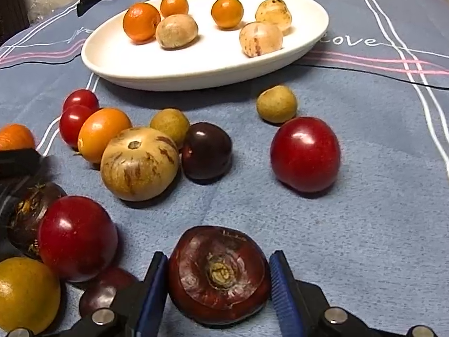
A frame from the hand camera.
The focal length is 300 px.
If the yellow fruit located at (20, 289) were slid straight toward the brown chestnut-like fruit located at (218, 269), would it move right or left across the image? right
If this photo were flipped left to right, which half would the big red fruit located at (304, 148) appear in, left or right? left
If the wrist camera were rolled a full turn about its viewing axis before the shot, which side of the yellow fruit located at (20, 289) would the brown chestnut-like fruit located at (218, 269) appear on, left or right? right
